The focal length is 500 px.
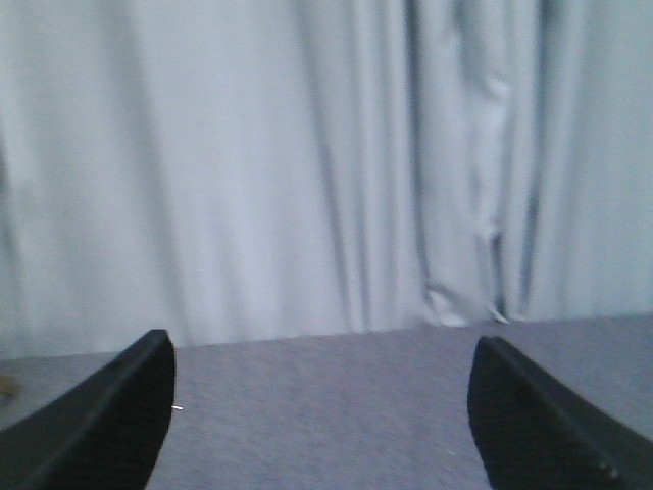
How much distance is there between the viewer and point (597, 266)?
0.704 meters

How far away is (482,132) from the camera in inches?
22.09

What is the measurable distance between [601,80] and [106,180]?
1.918ft

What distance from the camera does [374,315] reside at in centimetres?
63.9

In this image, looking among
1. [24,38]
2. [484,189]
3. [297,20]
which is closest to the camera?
[24,38]

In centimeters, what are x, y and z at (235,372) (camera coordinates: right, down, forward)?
(-10.4, 16.6, 56.9)

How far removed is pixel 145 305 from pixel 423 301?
1.134ft

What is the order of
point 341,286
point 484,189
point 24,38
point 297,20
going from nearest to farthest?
point 24,38 < point 297,20 < point 484,189 < point 341,286

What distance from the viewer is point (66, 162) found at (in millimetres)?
510

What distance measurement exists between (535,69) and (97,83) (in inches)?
18.24

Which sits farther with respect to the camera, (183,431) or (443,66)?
(443,66)

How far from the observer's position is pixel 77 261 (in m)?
0.550

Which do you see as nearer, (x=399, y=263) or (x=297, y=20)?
(x=297, y=20)

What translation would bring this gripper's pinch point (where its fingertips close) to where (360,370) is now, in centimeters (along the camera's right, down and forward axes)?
(3.8, 13.3, 45.8)

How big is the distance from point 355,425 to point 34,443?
0.459 m

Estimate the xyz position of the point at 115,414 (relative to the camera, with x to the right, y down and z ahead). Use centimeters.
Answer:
(-3.4, 3.1, 8.2)

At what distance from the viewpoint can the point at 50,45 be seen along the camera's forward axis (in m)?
0.470

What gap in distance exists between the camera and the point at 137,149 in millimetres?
551

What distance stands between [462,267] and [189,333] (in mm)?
346

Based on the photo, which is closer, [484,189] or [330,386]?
[330,386]

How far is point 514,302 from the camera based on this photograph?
26.20 inches

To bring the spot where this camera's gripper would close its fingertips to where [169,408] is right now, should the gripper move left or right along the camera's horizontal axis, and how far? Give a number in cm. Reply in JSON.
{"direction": "left", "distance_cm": 3.3}

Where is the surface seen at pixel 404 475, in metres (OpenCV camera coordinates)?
(0.067, 0.216, 0.437)

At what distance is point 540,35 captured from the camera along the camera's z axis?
0.559 m

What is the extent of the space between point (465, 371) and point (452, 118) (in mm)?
283

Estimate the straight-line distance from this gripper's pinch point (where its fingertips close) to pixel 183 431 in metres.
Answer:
0.425

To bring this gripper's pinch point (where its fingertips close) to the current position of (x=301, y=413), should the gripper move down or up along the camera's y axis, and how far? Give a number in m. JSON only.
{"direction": "down", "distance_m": 0.156}
